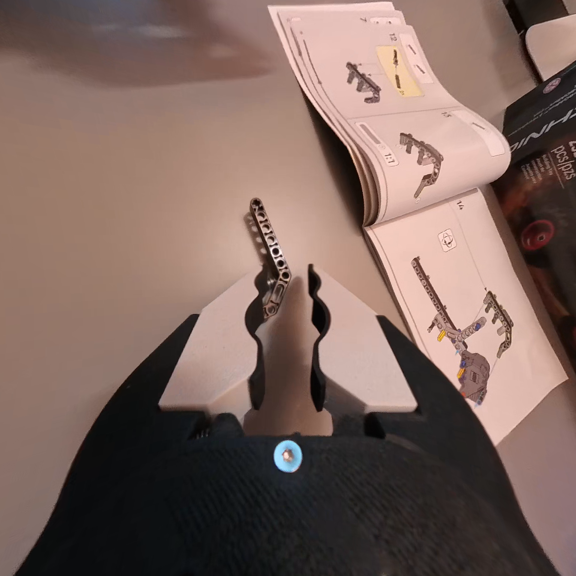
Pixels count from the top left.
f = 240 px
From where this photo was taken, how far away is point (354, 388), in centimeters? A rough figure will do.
Approx. 7 cm
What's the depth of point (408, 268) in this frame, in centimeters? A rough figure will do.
Approx. 19 cm
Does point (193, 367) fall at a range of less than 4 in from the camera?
Yes
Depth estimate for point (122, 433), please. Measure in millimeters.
Approx. 57 mm
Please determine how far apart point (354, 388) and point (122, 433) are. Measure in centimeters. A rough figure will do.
Approx. 6 cm
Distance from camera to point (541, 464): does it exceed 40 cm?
No
